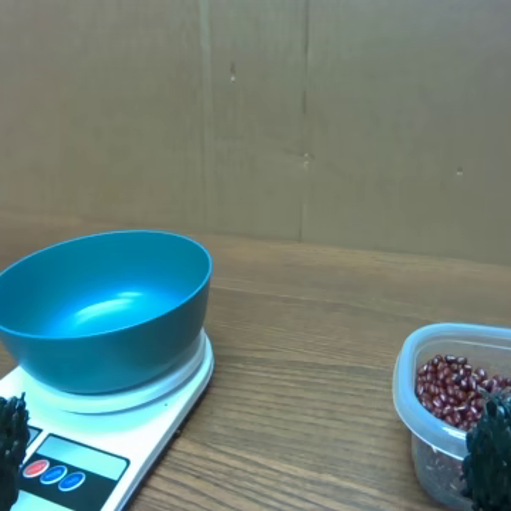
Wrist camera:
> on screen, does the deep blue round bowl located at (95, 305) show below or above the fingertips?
above
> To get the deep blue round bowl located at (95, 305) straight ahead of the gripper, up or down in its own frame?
down
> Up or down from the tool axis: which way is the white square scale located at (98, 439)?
down
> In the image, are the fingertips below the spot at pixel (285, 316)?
yes
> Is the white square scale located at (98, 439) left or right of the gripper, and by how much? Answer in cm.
10.6 to the left
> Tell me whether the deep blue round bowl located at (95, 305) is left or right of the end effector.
left
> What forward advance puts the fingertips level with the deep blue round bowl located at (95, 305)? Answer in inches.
11.4
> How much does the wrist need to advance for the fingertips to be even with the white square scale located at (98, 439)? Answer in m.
0.156
